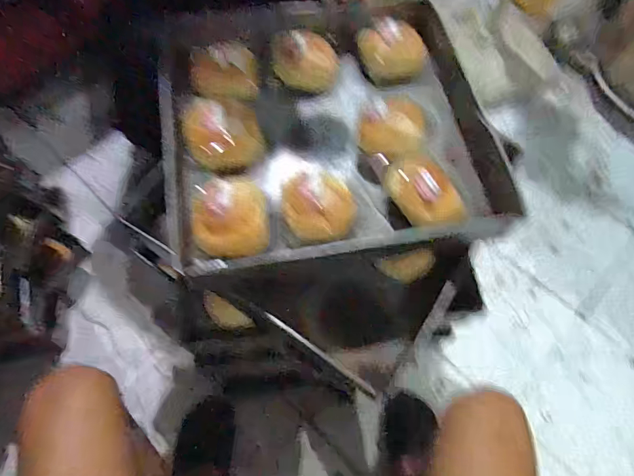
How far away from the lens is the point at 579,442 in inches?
36.50

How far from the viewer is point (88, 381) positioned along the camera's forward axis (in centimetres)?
52.1

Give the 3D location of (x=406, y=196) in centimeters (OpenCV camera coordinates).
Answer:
(11.1, -5.2, 54.6)

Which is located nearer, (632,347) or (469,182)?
(469,182)

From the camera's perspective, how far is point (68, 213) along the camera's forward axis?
119.1 centimetres

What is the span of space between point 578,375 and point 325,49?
86.2 centimetres

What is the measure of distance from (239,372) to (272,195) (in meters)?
0.513

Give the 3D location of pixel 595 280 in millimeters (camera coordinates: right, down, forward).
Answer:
(697, 106, 1100)

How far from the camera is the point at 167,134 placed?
56.1cm

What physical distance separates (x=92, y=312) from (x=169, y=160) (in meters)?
0.658

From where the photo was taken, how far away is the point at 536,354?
3.272 feet

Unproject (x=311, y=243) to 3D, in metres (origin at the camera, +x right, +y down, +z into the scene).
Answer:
(-0.007, 0.007, 0.531)

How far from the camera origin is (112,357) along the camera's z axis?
101.4 cm

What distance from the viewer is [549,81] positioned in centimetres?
146.2

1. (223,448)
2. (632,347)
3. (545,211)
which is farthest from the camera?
(545,211)

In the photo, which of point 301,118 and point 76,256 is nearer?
point 301,118

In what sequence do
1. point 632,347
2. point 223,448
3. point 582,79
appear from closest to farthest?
point 223,448, point 632,347, point 582,79

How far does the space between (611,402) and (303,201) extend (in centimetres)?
86.2

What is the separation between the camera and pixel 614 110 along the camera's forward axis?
54.29 inches

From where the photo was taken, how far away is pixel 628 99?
4.283 ft

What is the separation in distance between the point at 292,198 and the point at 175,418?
0.619 meters

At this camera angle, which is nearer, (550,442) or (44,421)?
(44,421)

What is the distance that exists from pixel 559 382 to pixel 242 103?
0.882 metres
